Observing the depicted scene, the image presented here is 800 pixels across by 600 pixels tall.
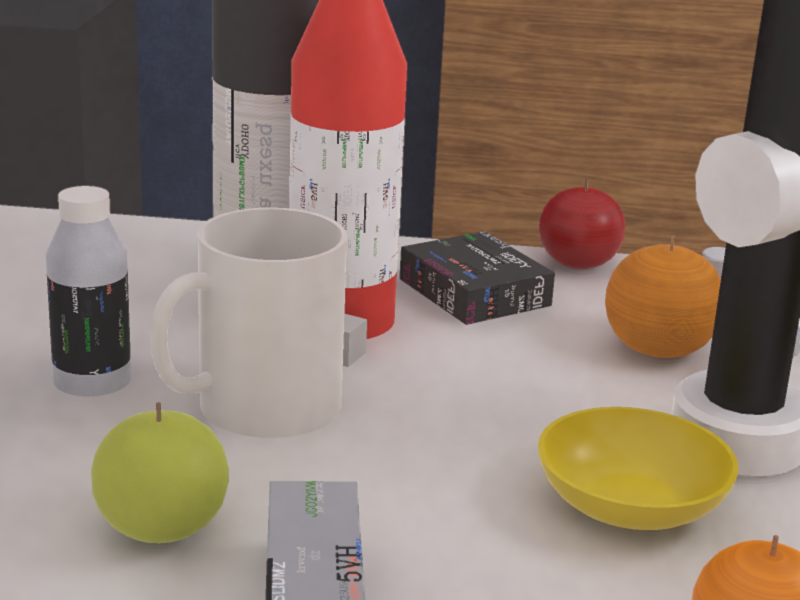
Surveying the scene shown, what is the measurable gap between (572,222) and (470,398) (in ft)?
0.746

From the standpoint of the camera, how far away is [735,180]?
2.591 ft

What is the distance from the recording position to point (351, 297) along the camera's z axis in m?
0.975

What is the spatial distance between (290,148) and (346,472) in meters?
0.247

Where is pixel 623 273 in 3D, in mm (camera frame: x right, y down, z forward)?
(150, -18, 965)

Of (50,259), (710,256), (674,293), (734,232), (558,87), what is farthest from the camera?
(558,87)

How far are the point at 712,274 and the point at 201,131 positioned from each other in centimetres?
223.2

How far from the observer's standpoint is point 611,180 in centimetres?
286.4

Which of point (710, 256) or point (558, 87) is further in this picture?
point (558, 87)

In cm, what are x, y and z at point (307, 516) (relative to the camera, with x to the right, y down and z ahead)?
(-4.6, 10.7, 71.2)

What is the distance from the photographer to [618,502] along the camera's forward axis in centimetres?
75.2

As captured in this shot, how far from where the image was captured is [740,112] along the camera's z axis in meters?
2.784

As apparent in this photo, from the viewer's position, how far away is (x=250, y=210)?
0.890 m

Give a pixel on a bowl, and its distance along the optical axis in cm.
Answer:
(637, 466), 84.0 cm

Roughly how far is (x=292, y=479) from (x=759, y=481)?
0.272 metres

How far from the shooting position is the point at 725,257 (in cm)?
82.7

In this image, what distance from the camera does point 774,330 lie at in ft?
2.690

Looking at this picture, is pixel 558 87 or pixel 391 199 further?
pixel 558 87

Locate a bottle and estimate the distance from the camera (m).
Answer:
[88, 297], 0.872 m
